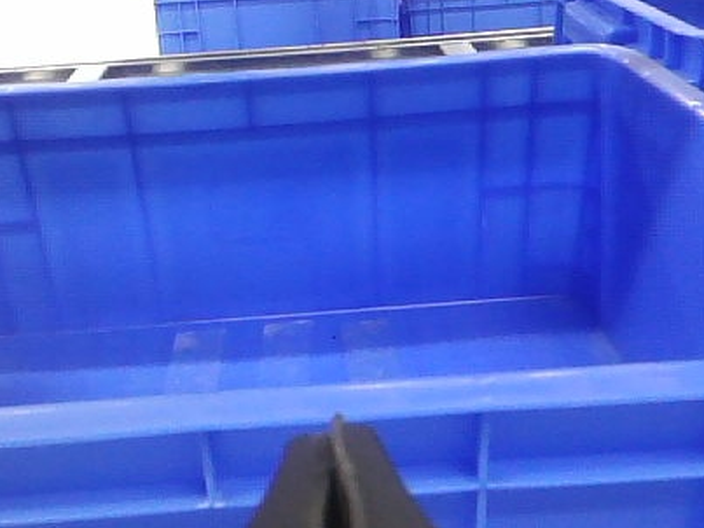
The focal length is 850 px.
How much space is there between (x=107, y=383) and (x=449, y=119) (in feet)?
0.809

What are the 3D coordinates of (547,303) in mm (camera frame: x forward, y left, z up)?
(540, -122, -25)

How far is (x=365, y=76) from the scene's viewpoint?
47.6 cm

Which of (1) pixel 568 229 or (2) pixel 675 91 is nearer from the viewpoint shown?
(2) pixel 675 91

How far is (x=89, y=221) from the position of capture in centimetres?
50.1

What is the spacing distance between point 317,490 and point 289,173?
16.19 inches

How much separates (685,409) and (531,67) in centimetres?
30.5

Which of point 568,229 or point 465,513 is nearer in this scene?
point 465,513

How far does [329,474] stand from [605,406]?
0.427ft

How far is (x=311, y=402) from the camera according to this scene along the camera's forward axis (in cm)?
20.7

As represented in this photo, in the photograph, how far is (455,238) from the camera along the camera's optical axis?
0.524 meters

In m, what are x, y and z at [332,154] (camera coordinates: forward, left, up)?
(0.494, 0.011, 0.063)

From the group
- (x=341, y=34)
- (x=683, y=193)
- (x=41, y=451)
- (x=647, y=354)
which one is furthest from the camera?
(x=341, y=34)

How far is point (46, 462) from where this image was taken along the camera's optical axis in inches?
8.23

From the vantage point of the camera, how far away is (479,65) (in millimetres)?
478

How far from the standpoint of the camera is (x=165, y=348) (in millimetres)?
513

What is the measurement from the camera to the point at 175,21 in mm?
1386

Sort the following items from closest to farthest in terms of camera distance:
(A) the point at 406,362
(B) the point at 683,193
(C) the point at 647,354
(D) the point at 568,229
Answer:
(B) the point at 683,193 < (C) the point at 647,354 < (A) the point at 406,362 < (D) the point at 568,229

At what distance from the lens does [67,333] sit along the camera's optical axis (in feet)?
1.744

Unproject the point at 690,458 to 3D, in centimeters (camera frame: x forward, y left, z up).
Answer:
(22.1, -8.5, -4.9)

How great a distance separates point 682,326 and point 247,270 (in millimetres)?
250

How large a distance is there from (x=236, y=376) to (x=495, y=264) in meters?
0.174

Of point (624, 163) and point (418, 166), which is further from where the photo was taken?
point (418, 166)
